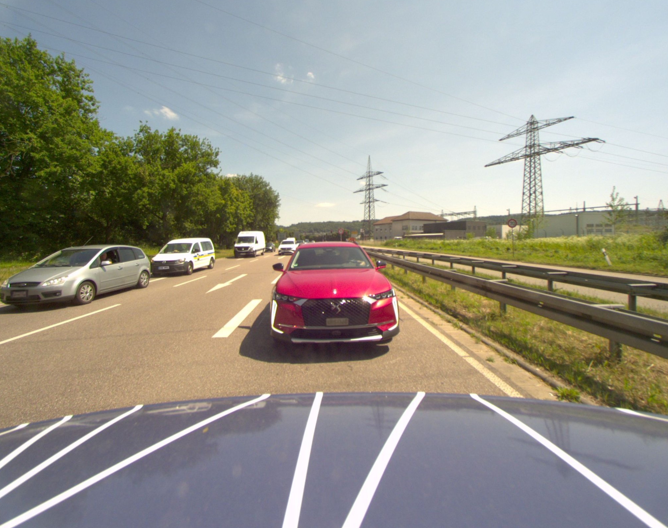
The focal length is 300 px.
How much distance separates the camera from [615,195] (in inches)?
1071

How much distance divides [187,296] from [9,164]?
719 inches

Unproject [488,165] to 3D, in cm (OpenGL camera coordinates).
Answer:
(3162, 2060, -6265)

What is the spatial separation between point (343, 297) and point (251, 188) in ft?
174

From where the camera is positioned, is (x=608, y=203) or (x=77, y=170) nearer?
(x=77, y=170)

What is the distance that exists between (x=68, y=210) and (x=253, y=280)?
998 inches

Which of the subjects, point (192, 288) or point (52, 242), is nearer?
point (192, 288)

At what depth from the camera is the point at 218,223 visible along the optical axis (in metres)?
36.5

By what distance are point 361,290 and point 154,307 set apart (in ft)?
20.9

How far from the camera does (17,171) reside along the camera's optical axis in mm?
17664

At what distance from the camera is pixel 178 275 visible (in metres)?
15.1

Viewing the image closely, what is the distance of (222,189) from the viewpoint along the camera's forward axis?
32321 millimetres

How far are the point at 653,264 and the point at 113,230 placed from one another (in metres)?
40.0

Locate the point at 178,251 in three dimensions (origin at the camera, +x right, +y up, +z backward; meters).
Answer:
(-8.65, 0.72, -16.15)

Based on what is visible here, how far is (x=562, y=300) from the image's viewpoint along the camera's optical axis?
7.91m

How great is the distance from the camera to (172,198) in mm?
23300

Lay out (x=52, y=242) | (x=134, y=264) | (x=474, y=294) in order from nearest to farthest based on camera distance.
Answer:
(x=474, y=294)
(x=134, y=264)
(x=52, y=242)

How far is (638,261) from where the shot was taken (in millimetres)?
17506

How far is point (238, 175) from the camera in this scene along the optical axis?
54.4 m

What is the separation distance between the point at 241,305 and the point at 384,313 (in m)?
4.93

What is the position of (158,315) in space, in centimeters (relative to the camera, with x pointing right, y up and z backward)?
(-418, -119, -698)

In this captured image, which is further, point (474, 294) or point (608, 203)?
point (608, 203)

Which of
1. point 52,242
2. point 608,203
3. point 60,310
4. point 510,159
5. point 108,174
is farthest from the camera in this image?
point 510,159
